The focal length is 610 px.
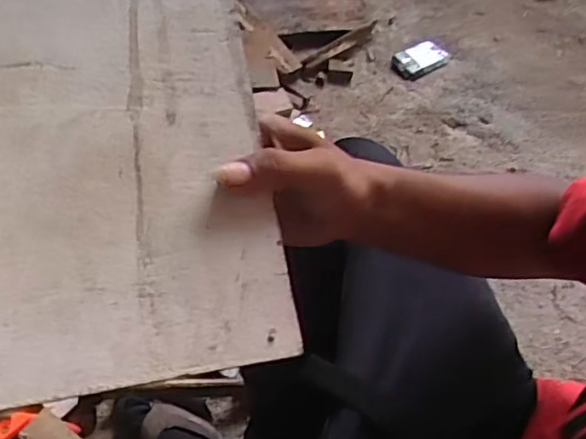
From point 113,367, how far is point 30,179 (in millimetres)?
93

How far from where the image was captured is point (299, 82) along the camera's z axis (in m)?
1.19

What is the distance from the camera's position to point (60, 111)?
29.1 centimetres

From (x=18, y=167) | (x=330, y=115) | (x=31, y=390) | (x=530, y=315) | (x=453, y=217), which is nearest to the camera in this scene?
(x=31, y=390)

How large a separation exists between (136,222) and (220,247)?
0.04 meters

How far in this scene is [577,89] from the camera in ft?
4.20

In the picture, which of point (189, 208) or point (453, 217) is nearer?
point (189, 208)

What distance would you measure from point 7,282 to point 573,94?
126.7cm

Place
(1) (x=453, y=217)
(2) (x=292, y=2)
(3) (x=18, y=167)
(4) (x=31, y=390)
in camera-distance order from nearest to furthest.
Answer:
(4) (x=31, y=390) < (3) (x=18, y=167) < (1) (x=453, y=217) < (2) (x=292, y=2)

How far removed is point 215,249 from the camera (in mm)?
295

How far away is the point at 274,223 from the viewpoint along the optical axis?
1.015 ft

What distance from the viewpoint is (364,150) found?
726 mm

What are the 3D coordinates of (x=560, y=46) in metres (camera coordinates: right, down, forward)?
(0.597, -0.388, 1.365)

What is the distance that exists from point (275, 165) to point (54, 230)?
0.11 m

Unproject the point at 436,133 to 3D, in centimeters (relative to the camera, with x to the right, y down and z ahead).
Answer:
(27.8, -16.6, 118.1)

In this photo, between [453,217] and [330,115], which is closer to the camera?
[453,217]

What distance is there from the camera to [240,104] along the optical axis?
0.32m

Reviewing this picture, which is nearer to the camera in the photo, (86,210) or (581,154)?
(86,210)

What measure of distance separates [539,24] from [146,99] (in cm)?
131.5

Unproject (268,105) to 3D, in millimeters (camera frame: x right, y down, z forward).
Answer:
(-45, -211, 1134)

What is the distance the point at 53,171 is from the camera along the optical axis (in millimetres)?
281

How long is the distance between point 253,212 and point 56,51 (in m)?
0.12

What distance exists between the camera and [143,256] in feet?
0.92
